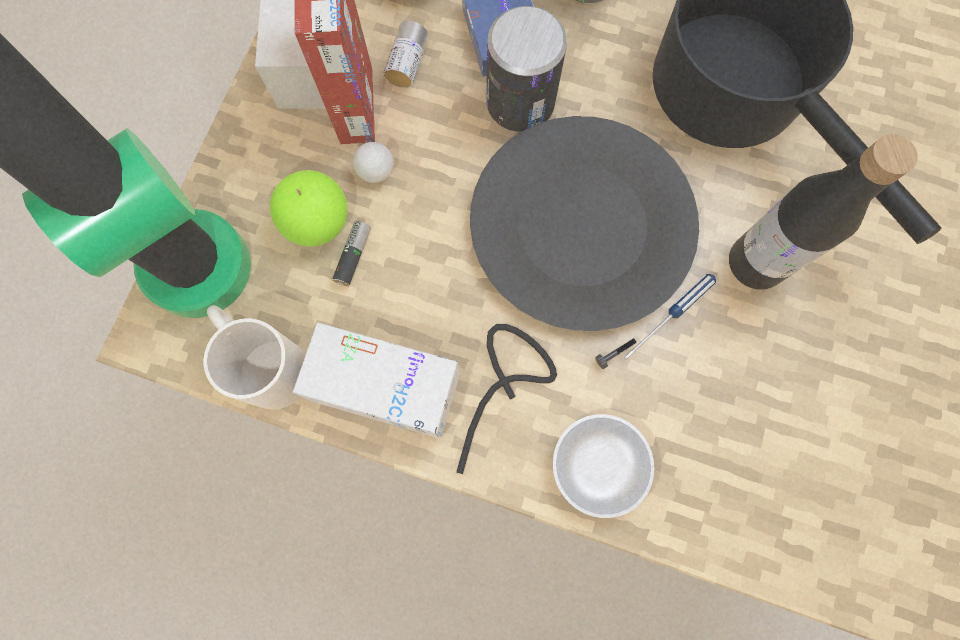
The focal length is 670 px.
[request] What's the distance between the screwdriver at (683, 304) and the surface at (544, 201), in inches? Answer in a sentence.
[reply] The surface at (544, 201) lies at a distance from the screwdriver at (683, 304) of about 6.9 inches.
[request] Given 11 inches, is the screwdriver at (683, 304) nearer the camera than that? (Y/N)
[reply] N
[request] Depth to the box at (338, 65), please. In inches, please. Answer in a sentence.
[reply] The image puts the box at (338, 65) at a depth of 22.7 inches.
